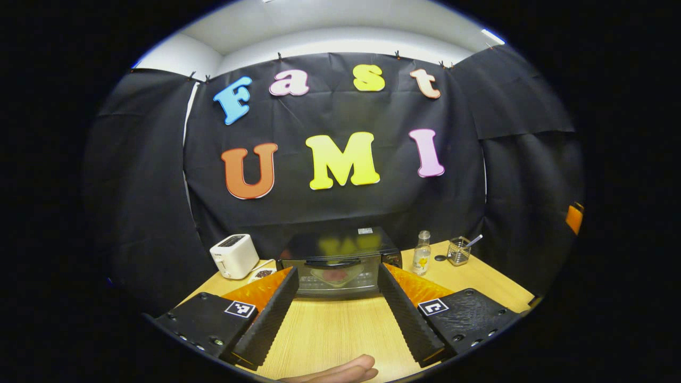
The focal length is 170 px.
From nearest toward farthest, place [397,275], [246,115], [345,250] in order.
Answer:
[397,275] < [345,250] < [246,115]

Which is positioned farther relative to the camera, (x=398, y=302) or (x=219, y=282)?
(x=219, y=282)

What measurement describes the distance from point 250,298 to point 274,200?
0.729 metres

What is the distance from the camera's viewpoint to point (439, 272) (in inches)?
18.39

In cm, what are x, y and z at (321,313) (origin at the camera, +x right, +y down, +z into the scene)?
(-5.0, 37.9, 36.7)

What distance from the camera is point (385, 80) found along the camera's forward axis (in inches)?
30.20

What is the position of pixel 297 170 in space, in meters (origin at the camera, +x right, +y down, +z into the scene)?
(-0.191, -0.127, 0.769)

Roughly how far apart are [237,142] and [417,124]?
95.4 cm

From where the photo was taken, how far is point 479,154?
737mm

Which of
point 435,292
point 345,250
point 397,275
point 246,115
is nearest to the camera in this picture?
point 435,292

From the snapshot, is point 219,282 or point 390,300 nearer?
point 390,300

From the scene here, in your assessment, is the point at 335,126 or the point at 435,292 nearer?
the point at 435,292

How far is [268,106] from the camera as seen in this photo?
0.723 m

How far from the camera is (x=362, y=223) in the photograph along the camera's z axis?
774 millimetres

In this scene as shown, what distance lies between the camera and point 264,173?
29.66 inches

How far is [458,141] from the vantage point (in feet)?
2.477

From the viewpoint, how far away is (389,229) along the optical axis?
77.8 cm

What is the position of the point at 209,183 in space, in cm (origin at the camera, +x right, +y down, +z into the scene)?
(-67.4, -6.7, 69.8)

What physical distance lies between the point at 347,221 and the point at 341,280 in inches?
14.75

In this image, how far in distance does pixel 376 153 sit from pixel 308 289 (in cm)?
70.6

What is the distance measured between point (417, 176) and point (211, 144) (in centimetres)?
108.5

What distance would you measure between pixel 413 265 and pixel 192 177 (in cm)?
112.2

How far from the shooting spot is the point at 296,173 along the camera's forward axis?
769mm
